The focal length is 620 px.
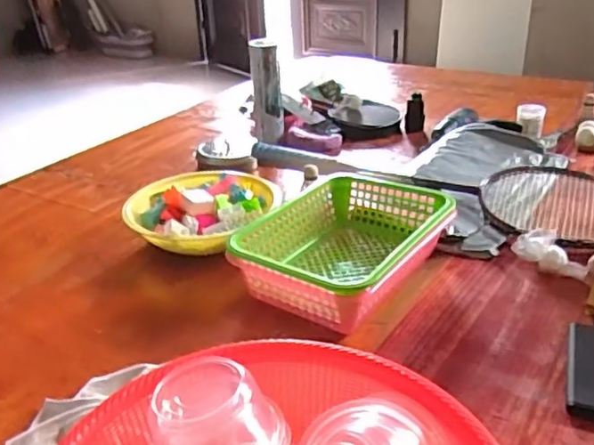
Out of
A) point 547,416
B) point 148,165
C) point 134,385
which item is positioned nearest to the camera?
point 134,385

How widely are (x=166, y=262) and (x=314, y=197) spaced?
0.252 metres

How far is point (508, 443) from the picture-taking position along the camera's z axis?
0.617m

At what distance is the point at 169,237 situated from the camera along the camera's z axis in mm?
904

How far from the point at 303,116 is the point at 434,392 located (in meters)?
0.972

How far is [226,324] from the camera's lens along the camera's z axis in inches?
31.88

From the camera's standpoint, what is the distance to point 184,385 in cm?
51.3

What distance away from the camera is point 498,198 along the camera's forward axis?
1028mm

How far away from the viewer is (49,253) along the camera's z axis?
3.280 ft

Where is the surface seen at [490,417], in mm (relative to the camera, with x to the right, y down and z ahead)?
(199, 202, 648)

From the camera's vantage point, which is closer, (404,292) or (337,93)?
(404,292)

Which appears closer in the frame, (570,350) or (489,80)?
(570,350)

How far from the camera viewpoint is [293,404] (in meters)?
0.551

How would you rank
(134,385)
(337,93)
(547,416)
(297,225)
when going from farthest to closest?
(337,93), (297,225), (547,416), (134,385)

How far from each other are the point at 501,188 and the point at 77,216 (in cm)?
75.8

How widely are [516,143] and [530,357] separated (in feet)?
1.973

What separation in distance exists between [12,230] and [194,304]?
1.488ft

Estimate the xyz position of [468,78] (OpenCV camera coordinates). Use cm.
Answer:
(48.5, -40.7, 177.3)

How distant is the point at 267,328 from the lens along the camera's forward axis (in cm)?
79.7

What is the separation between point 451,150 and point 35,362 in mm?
842

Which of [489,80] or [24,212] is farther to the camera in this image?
[489,80]

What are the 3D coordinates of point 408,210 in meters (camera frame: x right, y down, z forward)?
(0.174, -0.019, 0.977)

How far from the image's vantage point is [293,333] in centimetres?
78.8
